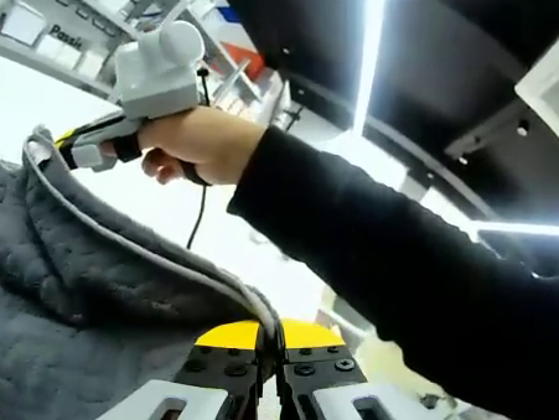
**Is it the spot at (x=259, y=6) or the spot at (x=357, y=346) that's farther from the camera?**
the spot at (x=259, y=6)

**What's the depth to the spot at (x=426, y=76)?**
2.52 metres

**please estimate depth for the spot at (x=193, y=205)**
0.55 metres

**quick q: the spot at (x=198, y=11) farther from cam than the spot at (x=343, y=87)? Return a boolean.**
false

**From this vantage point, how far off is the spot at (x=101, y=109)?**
0.74 metres

